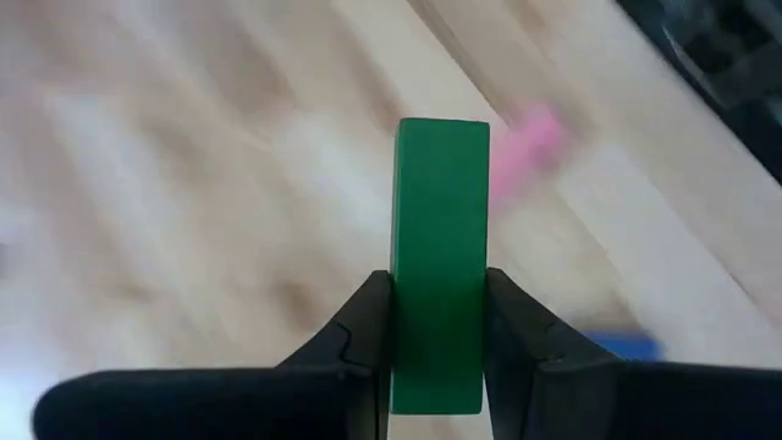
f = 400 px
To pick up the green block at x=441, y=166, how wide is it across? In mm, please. I'd put it at 23 mm.
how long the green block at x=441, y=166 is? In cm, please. Around 7.2 cm long.
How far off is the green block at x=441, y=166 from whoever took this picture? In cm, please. Approximately 9.8 cm.
